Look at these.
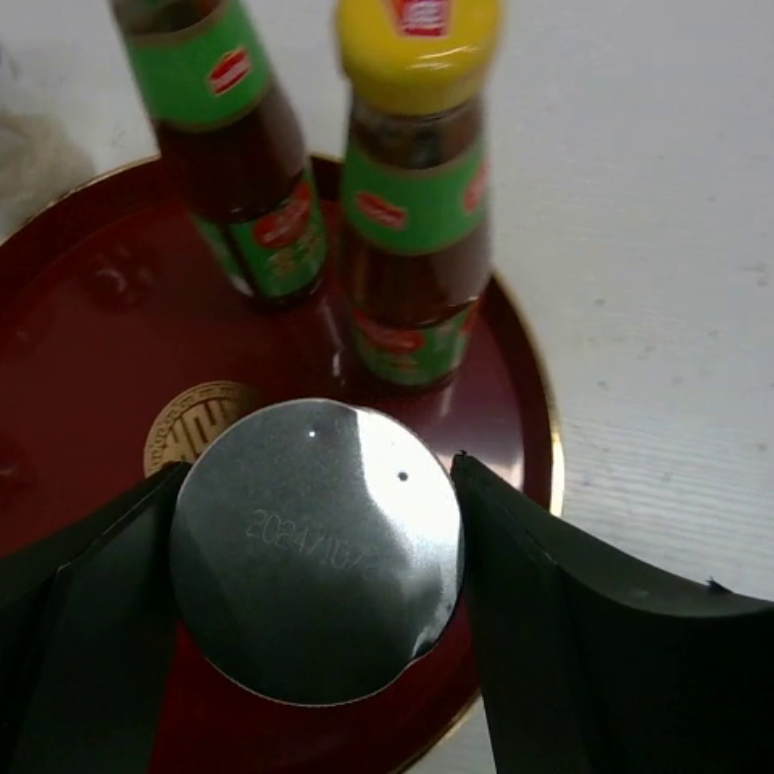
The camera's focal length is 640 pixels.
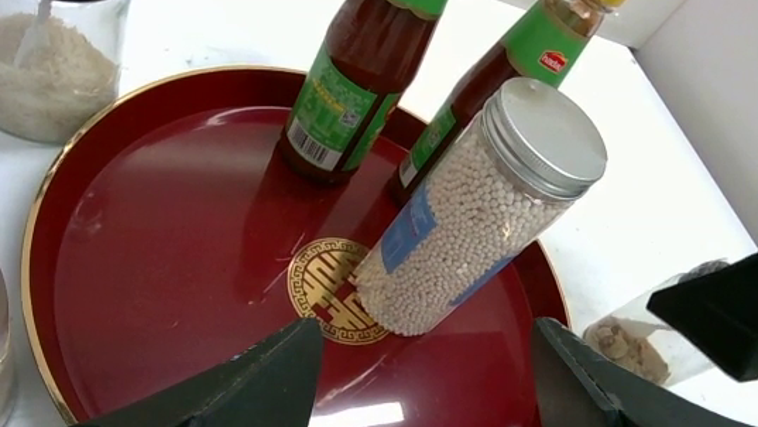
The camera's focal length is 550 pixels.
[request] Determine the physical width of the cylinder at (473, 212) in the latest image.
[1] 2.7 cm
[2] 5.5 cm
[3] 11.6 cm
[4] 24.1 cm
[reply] 2
